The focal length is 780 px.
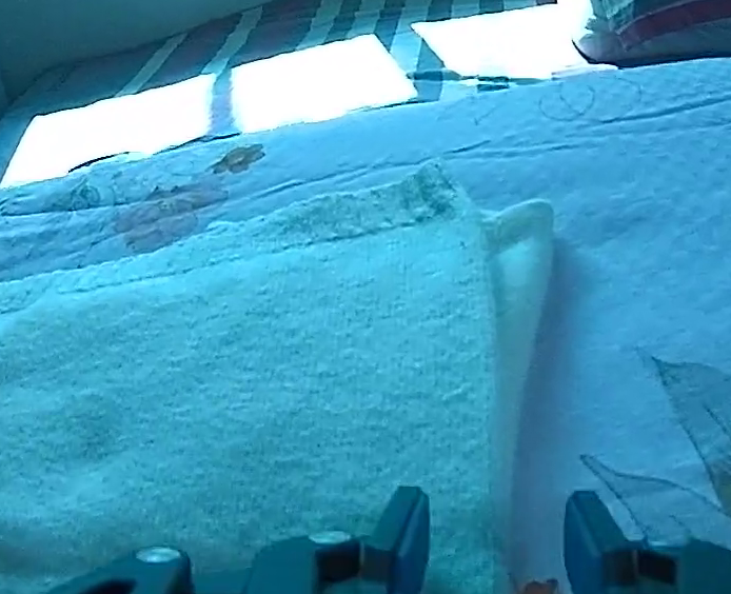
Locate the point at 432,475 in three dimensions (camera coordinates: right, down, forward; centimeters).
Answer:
(1.6, 4.3, 18.6)

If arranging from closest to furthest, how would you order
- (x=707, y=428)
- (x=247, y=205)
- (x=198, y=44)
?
1. (x=707, y=428)
2. (x=247, y=205)
3. (x=198, y=44)

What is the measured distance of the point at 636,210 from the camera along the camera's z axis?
0.898ft

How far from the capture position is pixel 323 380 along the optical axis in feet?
0.74

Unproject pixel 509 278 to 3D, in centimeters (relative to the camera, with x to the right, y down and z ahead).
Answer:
(4.6, -0.6, 24.8)

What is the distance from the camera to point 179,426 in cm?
22.5

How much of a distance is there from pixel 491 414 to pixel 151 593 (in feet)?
0.41

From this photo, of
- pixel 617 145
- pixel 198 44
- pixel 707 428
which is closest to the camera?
pixel 707 428

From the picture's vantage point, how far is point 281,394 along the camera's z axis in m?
0.23

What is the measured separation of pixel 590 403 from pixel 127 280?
18.9 centimetres

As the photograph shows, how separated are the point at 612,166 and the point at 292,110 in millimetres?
980

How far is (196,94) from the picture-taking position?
4.704 ft

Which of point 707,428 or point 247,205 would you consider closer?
point 707,428

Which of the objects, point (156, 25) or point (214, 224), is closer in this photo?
point (214, 224)

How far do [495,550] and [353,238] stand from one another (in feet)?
0.49

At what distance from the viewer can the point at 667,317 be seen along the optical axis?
22.5 cm

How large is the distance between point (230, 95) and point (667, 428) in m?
1.28

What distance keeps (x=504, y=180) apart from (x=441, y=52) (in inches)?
41.58

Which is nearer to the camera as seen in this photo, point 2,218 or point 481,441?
point 481,441

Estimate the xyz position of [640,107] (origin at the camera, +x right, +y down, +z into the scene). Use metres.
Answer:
(0.125, -0.089, 0.338)

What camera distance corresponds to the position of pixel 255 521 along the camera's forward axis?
19.3 centimetres

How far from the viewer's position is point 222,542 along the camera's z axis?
18.9 centimetres

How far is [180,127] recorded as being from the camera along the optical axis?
4.228 feet
